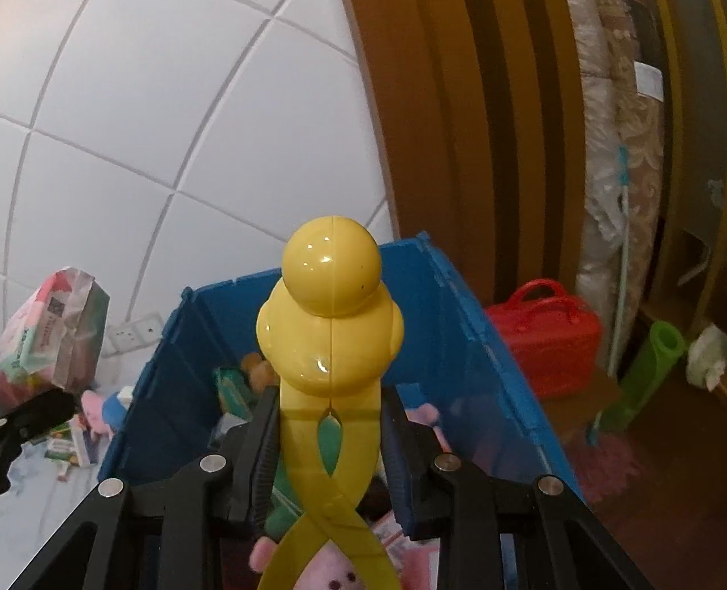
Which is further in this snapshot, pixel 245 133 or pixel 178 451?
pixel 245 133

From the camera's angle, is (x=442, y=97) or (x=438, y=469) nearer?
(x=438, y=469)

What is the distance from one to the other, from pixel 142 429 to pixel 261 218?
52.2 cm

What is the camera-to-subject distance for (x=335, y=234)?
0.324 ft

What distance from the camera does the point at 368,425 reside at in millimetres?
108

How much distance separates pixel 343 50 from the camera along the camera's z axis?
0.583 metres

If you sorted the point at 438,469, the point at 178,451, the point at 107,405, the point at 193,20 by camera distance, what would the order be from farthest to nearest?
1. the point at 107,405
2. the point at 193,20
3. the point at 178,451
4. the point at 438,469

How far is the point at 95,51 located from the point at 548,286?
115.7cm

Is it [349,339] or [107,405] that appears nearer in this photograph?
[349,339]

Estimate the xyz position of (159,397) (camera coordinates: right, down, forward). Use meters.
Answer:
(-0.247, 0.125, 0.360)

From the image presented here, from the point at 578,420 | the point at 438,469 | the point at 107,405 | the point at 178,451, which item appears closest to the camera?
the point at 438,469

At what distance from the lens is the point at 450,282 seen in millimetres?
407

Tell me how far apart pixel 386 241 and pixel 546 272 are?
417 mm

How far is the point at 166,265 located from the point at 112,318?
23.1 centimetres

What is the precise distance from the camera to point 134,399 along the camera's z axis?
1.055ft

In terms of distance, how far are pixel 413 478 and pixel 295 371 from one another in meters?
0.050

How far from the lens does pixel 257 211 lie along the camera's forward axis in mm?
714

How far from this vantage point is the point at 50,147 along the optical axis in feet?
1.600

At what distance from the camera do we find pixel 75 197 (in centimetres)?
56.8

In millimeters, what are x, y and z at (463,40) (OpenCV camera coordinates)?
(190, -451, 484)

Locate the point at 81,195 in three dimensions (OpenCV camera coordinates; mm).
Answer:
(-625, -234, 571)

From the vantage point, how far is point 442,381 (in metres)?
0.493

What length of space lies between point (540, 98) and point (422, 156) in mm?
301
